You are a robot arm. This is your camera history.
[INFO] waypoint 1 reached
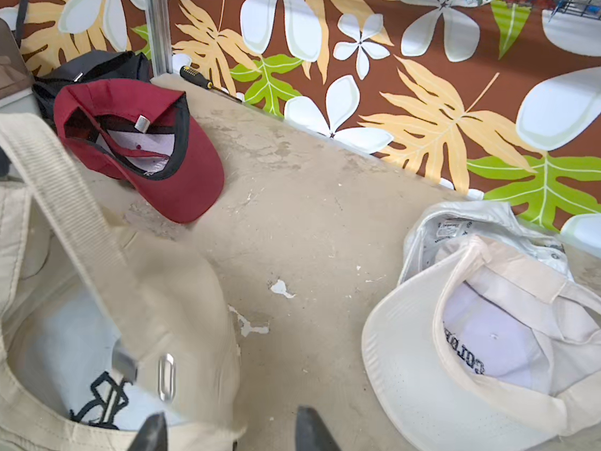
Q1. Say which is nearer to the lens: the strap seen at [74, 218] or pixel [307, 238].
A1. strap seen at [74, 218]

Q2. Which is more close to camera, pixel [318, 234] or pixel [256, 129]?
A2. pixel [318, 234]

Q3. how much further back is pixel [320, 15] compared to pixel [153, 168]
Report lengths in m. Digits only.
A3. 0.108

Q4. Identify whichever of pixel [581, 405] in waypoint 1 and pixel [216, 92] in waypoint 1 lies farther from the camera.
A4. pixel [216, 92] in waypoint 1

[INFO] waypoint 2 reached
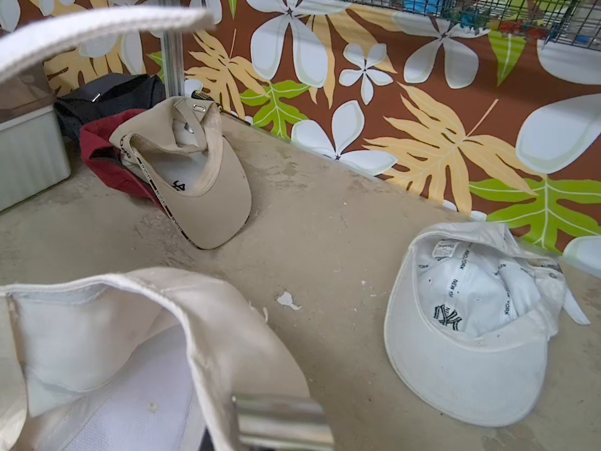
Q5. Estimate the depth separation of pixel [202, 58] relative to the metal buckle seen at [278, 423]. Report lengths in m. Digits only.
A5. 0.764

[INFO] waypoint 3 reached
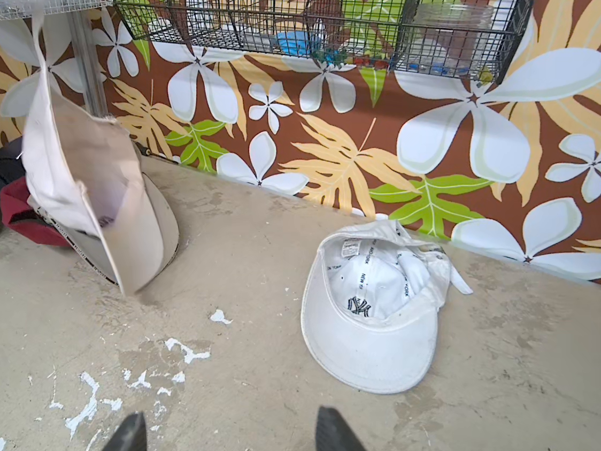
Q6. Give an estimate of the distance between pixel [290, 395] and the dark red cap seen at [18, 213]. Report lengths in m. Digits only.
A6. 0.437

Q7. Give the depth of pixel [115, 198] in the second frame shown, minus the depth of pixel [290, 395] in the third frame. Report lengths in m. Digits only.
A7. 0.147

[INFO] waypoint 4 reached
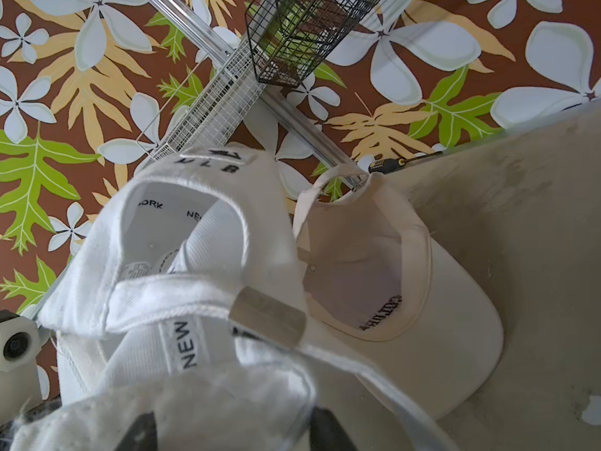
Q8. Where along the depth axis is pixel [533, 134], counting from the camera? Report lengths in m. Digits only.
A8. 0.546

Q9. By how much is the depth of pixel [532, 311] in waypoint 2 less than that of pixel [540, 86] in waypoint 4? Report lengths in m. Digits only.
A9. 0.077

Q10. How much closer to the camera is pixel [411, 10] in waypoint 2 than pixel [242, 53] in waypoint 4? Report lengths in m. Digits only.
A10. 0.260

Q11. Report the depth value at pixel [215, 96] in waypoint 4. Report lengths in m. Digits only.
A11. 0.784

